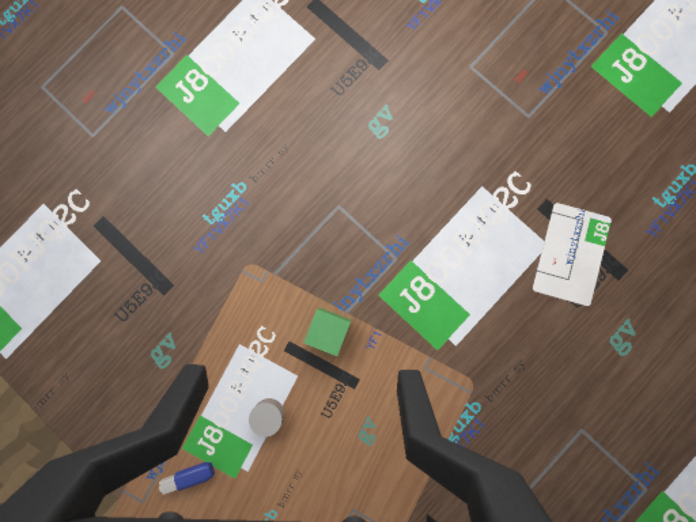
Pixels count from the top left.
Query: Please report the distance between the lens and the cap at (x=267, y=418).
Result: about 35.7 cm
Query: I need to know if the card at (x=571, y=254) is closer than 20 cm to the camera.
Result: no
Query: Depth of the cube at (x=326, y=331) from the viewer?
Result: about 34.6 cm
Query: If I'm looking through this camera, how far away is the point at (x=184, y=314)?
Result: about 38.2 cm
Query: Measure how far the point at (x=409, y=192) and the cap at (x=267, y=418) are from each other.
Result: about 24.4 cm
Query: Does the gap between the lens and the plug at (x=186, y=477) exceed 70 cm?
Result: no
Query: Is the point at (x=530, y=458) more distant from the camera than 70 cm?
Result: no
